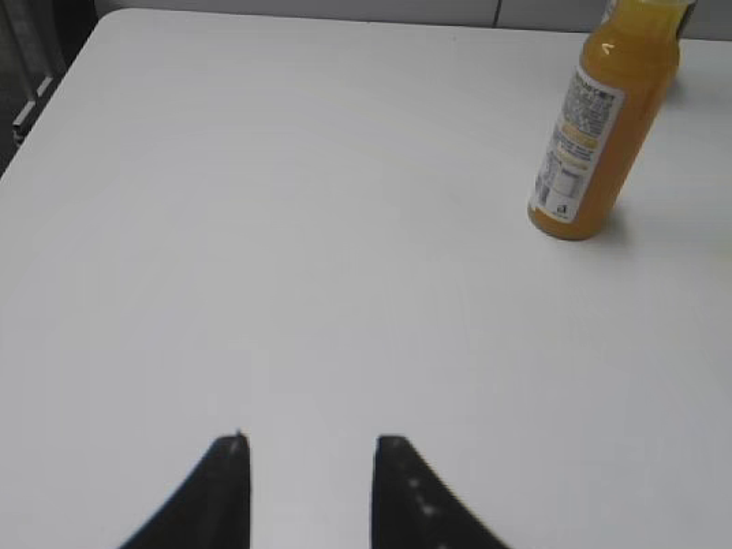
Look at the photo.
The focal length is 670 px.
Input: To get my fingers lined up with the bottle, which way and how far do I move sideways?
Output: right by 17.8 centimetres
Input: In gripper-forward terms, how far away is the bottle from the tips?
Output: ~30.0 centimetres
